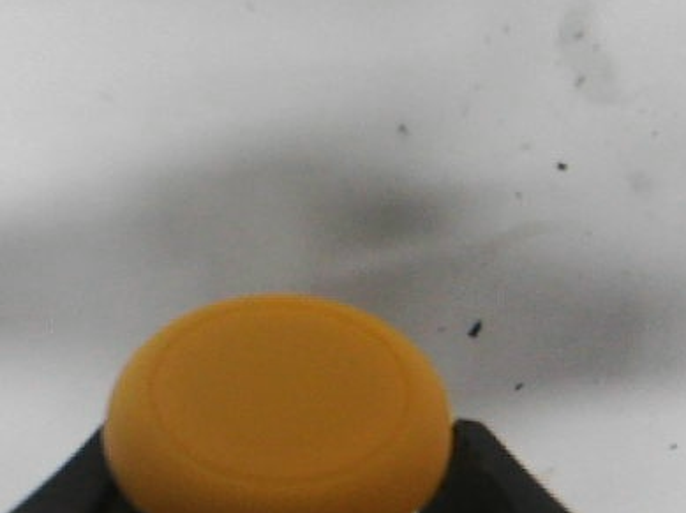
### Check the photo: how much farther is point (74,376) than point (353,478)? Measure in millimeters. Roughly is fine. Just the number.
56

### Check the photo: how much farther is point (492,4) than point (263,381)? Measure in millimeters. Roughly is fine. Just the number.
28

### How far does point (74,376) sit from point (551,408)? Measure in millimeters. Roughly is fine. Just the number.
83

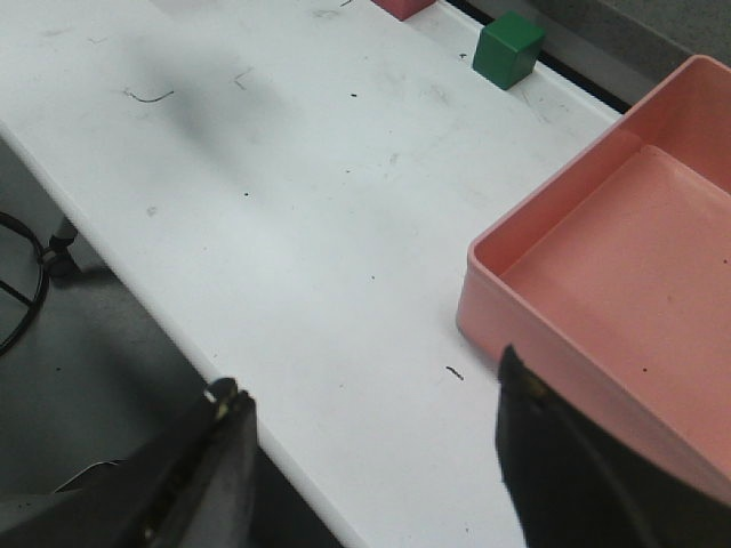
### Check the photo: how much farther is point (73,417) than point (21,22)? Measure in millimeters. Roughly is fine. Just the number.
553

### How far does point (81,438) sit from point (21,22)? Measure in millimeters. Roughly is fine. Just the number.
831

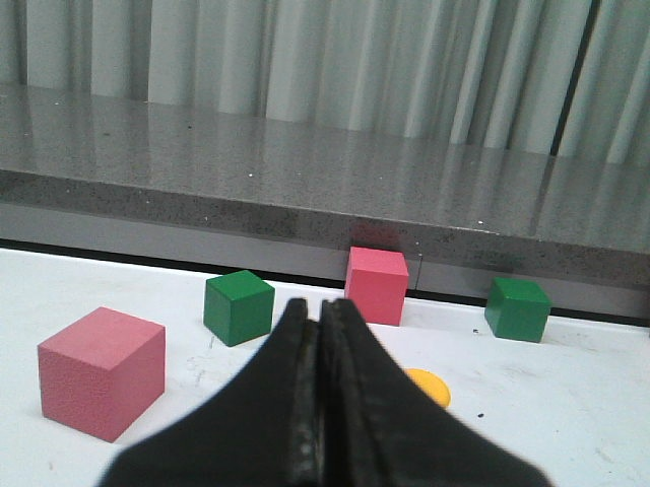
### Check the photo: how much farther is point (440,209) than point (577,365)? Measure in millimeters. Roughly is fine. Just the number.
121

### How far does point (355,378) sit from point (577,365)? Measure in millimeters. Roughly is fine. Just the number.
500

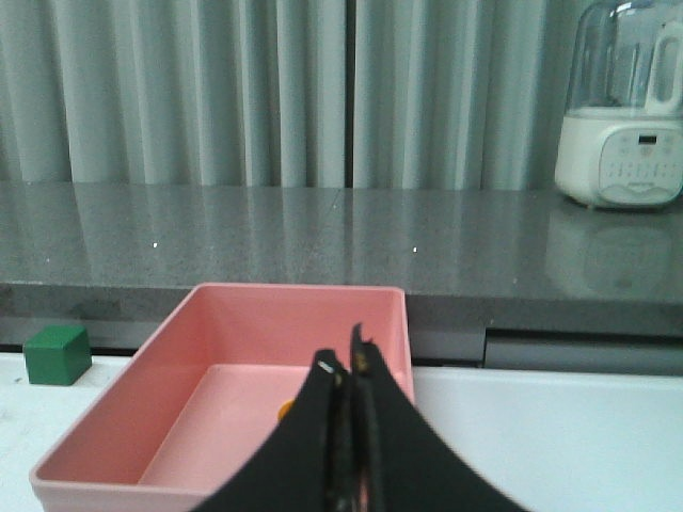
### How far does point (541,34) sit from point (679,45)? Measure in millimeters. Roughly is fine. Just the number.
264

